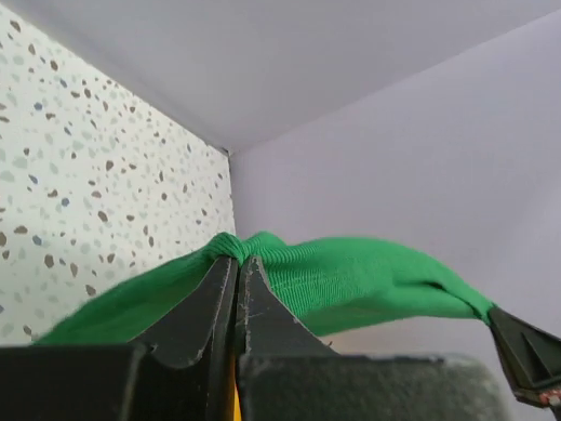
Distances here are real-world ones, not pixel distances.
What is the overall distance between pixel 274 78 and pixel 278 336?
89.7 centimetres

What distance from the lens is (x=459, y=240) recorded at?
84.5 cm

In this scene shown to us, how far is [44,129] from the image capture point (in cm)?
63.1

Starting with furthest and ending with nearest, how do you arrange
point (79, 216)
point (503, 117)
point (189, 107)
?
point (189, 107) → point (503, 117) → point (79, 216)

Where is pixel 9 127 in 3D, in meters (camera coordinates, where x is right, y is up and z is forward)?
(-0.387, 0.118, 0.577)

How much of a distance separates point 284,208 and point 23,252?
0.633 metres

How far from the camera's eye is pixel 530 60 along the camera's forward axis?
867 millimetres

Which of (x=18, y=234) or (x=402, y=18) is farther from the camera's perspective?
(x=402, y=18)

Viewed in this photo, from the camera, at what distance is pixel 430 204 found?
0.894 metres

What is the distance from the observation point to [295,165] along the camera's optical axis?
1089mm

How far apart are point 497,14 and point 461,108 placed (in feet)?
0.638

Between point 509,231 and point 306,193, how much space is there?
448 millimetres

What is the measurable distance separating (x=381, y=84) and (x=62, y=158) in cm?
71.3

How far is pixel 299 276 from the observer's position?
16.7 centimetres

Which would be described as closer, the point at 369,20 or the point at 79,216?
the point at 79,216

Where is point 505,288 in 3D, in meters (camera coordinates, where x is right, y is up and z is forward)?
(0.409, -0.141, 0.783)

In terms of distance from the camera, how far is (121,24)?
0.733m

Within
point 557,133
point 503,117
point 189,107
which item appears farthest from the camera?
point 189,107

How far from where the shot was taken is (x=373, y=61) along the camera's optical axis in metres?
0.918

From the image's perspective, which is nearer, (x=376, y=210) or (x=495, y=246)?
(x=495, y=246)

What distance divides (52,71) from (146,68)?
0.659ft

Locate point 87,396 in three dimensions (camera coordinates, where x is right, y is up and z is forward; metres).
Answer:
(-0.015, -0.014, 0.031)

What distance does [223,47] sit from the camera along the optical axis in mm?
817
